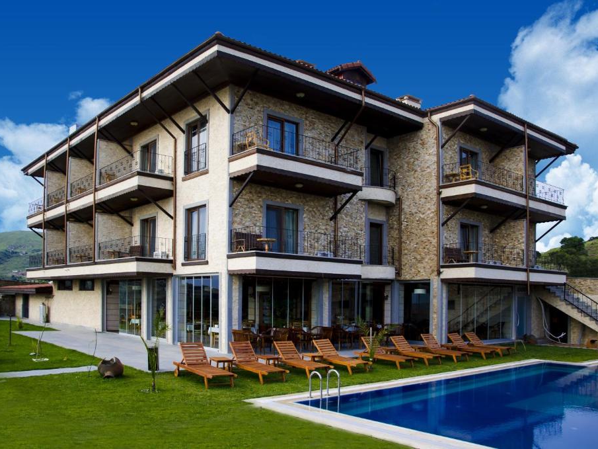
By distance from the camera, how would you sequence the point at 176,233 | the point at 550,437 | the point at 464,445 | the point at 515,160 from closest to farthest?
1. the point at 464,445
2. the point at 550,437
3. the point at 176,233
4. the point at 515,160

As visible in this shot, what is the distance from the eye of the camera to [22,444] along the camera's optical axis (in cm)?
717

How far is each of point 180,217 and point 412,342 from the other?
36.7 feet

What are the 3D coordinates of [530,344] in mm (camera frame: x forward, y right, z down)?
(24724, 10651, 5509)

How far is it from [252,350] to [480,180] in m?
12.6

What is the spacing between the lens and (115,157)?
25.0m

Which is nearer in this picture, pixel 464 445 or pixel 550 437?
pixel 464 445

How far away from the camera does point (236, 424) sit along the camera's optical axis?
28.8ft

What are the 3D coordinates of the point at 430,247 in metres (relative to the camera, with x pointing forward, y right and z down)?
(22.72, 5.57, 0.98)

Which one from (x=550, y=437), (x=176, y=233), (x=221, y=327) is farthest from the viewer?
(x=176, y=233)

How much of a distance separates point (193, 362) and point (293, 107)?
10823 mm

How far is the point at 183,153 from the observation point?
814 inches

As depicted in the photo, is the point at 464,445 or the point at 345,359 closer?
the point at 464,445

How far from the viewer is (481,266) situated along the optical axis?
21313 mm

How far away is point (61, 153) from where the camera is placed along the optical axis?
94.5 ft

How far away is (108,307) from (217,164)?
10.7 m

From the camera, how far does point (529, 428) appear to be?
10094 millimetres

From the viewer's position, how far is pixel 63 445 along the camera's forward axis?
7.20 meters

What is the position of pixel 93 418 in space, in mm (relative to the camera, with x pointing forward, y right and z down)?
(8925, -3448, 3259)

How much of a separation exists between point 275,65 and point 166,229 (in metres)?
8.11

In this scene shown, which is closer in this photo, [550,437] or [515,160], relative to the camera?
[550,437]

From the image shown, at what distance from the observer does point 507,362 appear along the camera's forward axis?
1809 centimetres

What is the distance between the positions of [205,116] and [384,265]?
1003cm
